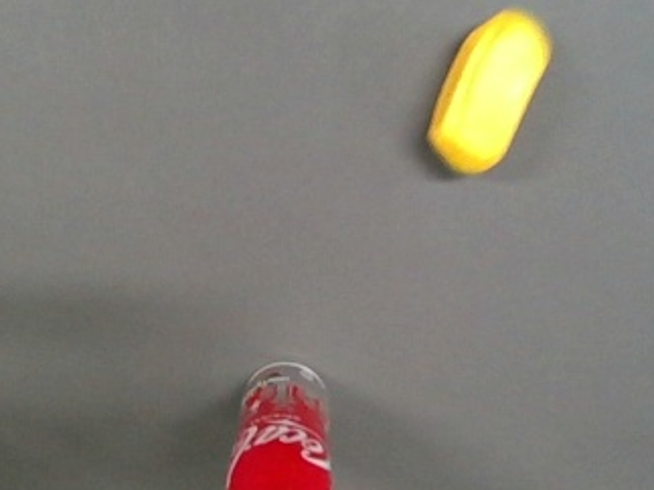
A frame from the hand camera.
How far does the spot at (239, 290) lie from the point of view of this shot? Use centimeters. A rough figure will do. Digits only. 46
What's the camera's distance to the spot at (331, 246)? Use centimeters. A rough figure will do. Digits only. 46
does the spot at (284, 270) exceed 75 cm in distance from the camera No.
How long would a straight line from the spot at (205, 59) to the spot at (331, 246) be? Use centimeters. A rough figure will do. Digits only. 12
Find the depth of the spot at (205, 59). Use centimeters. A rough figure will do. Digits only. 43
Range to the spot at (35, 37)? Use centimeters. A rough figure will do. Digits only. 42
